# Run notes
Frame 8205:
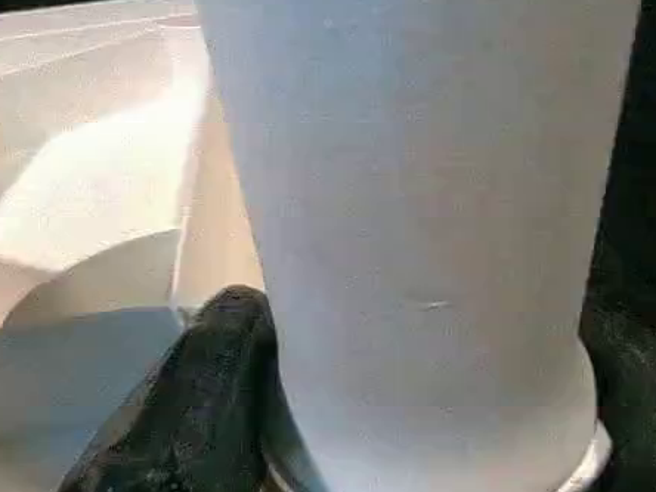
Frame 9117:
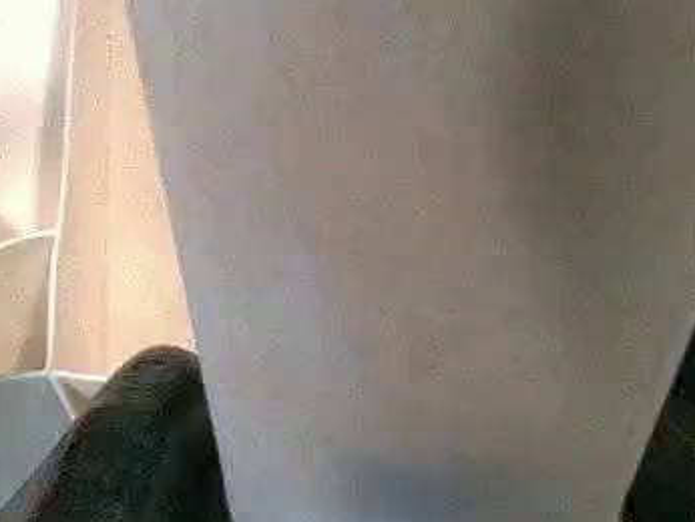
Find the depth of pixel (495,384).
~5.9 cm

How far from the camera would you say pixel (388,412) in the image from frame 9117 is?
~6.1 cm

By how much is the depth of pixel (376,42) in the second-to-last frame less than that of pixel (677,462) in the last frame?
3.3 cm

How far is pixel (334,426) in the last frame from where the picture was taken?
~6.3 cm

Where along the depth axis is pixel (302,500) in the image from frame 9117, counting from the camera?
~7.0 cm

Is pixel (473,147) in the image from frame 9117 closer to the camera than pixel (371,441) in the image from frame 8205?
yep

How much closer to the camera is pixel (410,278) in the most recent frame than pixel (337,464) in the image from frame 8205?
2.0 cm

